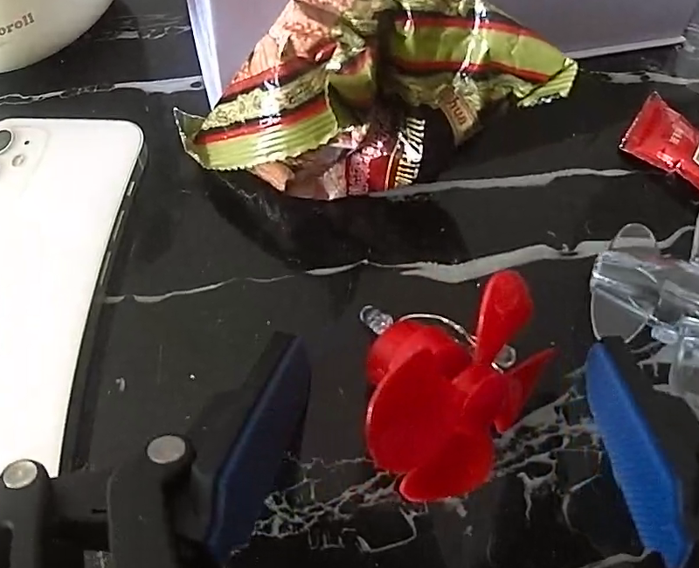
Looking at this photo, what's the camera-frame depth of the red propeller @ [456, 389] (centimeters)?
10.1 centimeters.
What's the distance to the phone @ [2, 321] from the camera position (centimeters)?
12.7 centimeters.
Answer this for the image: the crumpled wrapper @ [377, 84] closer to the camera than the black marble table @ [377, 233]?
Yes.
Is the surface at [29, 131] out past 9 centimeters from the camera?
Yes.
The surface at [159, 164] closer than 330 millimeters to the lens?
Yes.
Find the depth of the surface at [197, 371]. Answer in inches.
5.2 inches.
